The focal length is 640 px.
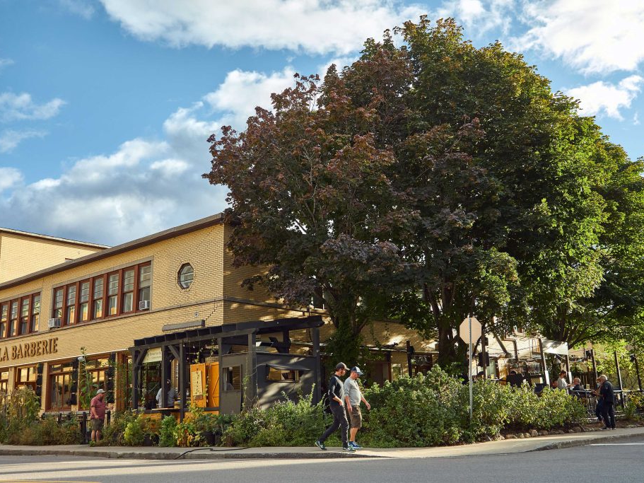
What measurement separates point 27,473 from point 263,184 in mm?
9627

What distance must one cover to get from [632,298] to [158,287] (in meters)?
18.3

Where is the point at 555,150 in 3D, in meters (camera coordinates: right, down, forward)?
(7.25, -2.81, 19.96)

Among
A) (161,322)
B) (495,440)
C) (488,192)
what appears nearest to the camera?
(495,440)

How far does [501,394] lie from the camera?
16275 mm

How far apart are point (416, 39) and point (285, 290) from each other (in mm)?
9638

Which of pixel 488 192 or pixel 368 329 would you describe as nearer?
pixel 488 192

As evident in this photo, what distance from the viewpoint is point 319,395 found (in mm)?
19126

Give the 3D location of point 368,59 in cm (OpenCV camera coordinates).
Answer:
(155, -603, 2137)

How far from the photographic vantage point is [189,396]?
818 inches

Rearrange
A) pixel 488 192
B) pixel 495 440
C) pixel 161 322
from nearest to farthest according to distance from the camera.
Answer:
pixel 495 440 < pixel 488 192 < pixel 161 322

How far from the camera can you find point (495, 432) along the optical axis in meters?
15.7

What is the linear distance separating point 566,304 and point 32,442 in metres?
18.8

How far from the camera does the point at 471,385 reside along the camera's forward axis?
15514mm

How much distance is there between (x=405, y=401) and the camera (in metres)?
15.4

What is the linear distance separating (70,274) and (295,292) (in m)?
15.6

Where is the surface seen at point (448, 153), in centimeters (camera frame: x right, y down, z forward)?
(369, -255, 1875)

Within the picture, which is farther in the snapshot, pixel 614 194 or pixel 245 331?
pixel 614 194

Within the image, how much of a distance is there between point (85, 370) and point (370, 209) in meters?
12.8

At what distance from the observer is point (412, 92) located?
20.7 metres

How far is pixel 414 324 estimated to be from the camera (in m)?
25.3

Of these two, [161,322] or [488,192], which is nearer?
[488,192]

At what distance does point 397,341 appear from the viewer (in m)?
28.3
